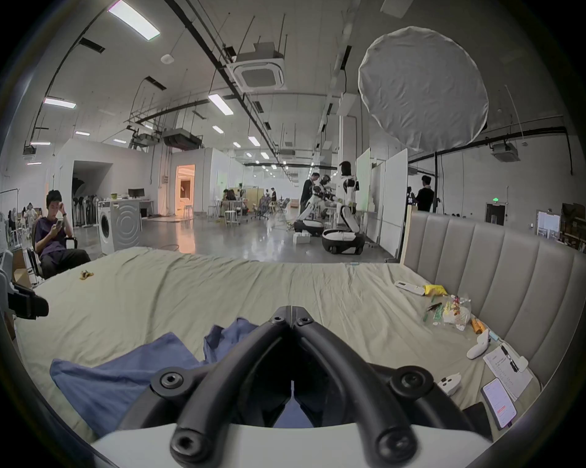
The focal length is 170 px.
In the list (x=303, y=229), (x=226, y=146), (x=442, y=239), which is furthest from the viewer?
(x=226, y=146)

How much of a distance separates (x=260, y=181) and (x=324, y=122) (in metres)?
3.654

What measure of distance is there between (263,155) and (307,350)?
8098mm

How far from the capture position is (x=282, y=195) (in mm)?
7149

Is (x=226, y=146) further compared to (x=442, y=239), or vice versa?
(x=226, y=146)

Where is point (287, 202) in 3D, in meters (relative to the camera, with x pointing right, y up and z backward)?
(-0.228, 1.249, -6.943)

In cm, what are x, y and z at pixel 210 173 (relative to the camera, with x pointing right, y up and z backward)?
(-331.3, 241.0, -622.0)

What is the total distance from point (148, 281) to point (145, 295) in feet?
0.425

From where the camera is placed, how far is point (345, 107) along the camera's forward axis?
3688 millimetres

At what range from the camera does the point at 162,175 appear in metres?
5.811

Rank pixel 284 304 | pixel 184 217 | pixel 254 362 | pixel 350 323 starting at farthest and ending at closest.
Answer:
pixel 184 217 > pixel 284 304 > pixel 350 323 > pixel 254 362

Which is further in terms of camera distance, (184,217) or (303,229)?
(184,217)

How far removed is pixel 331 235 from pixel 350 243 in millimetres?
357

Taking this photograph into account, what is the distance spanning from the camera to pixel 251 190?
6757 mm

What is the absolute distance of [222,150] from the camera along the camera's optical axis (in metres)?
6.980

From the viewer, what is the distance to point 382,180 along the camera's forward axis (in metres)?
3.150

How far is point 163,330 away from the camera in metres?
0.344

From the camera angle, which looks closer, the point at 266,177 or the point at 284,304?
the point at 284,304

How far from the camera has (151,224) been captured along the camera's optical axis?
459.9 centimetres

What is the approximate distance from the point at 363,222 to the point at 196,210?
6.157m

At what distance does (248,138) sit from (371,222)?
20.895 feet

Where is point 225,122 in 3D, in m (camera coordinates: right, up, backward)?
(-2.887, 4.779, -6.132)

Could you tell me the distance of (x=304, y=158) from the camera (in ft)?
23.779
